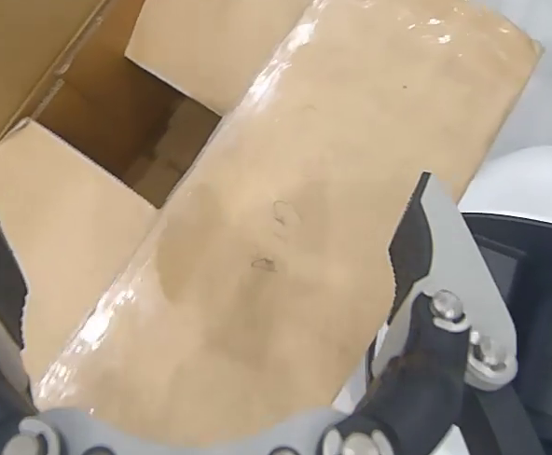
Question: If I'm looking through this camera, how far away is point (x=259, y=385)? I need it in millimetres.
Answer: 225

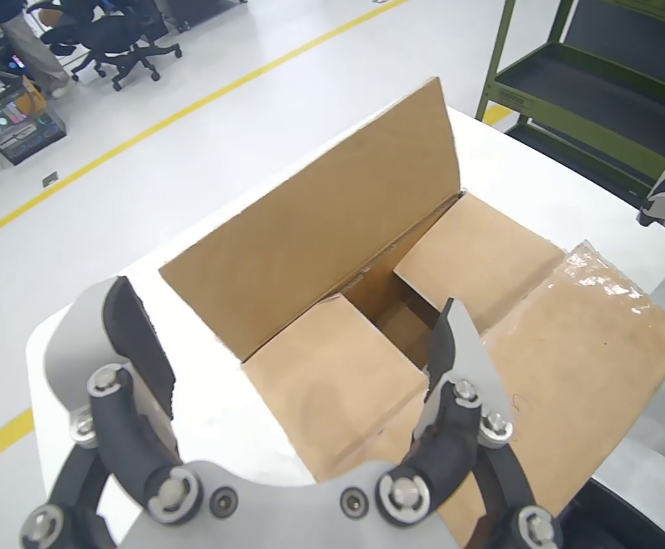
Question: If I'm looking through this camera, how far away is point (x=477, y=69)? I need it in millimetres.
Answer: 2025

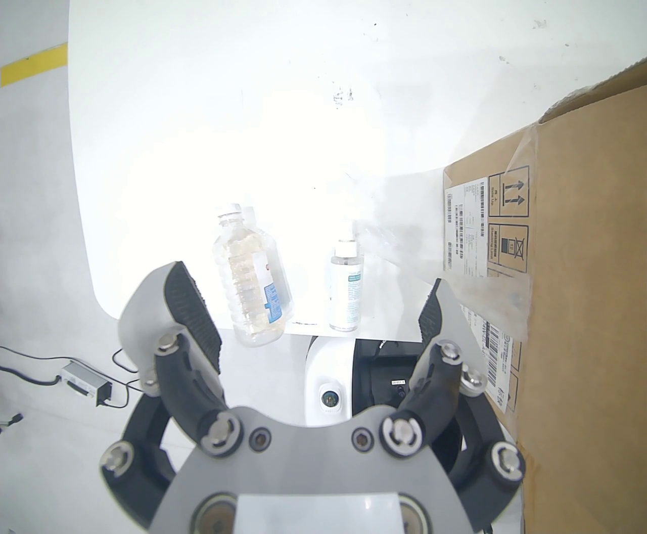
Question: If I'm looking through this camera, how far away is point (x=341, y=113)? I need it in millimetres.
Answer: 293

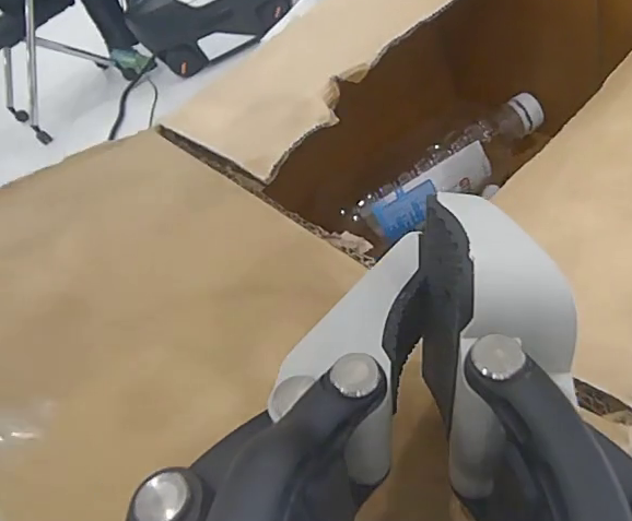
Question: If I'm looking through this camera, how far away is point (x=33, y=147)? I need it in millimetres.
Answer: 2668

